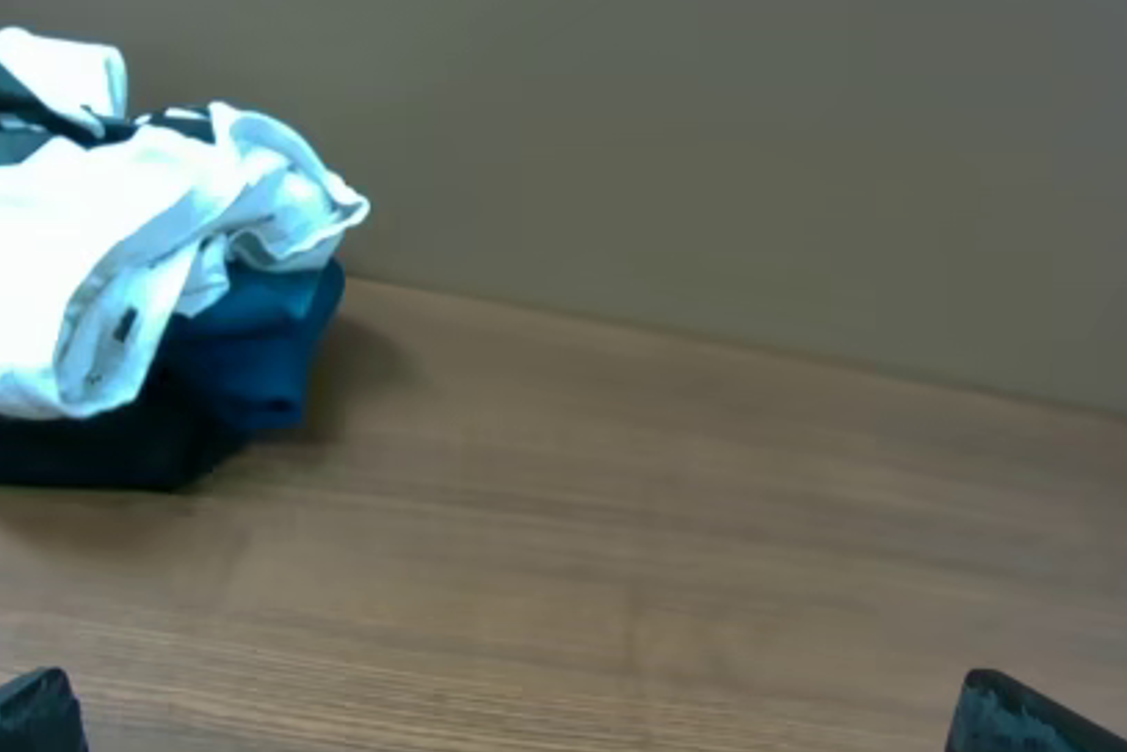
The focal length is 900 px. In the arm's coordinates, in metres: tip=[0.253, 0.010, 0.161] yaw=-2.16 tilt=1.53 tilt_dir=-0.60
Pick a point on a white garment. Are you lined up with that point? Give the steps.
White garment: pixel (70, 214)
Going straight down, the gripper lands: below the image
Offset right in the image ~ -0.162 m
Offset up in the image ~ 0.259 m
Image right, in the arm's axes = (cos(yaw), sin(yaw)) = (cos(-2.16), sin(-2.16)) = (-0.556, -0.831)
Image up, in the arm's axes = (-sin(yaw), cos(yaw)) = (0.831, -0.556)
Move = offset right * image right + offset up * image up = -0.162 * (-0.556, -0.831) + 0.259 * (0.831, -0.556) = (0.305, -0.009) m
Target = tip + move = (0.253, 0.010) + (0.305, -0.009) = (0.558, 0.001) m
Distance to move = sqrt(0.305**2 + (-0.009)**2) = 0.305 m
Lined up (within 0.02 m)? 0.305 >= 0.02, so no
